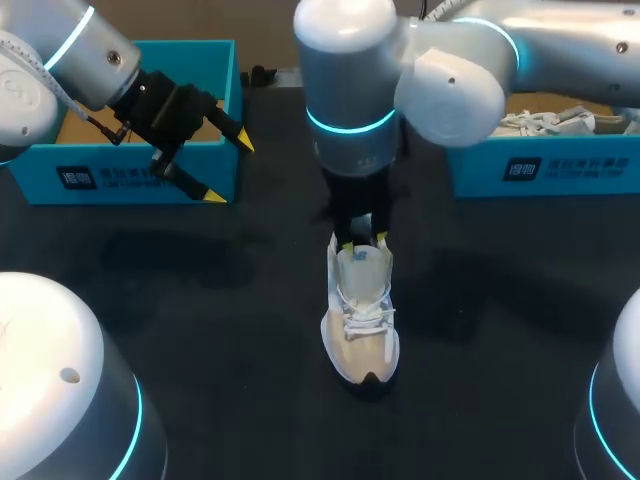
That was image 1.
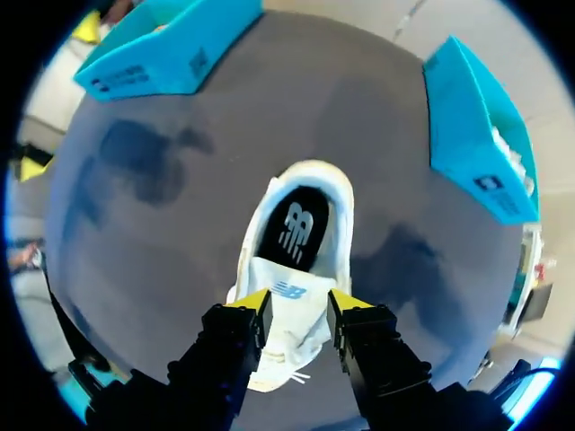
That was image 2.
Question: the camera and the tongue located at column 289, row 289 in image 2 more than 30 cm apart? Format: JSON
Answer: {"result": false}

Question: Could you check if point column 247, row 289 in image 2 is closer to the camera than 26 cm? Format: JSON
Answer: {"result": true}

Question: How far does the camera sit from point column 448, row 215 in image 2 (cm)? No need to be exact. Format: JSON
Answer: {"result_cm": 26}

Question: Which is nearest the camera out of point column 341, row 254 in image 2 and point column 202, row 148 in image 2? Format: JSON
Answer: {"result": "point column 341, row 254 in image 2"}

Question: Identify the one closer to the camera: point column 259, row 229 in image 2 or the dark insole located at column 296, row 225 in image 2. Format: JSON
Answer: {"result": "point column 259, row 229 in image 2"}

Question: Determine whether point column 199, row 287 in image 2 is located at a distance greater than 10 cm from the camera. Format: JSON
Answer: {"result": true}

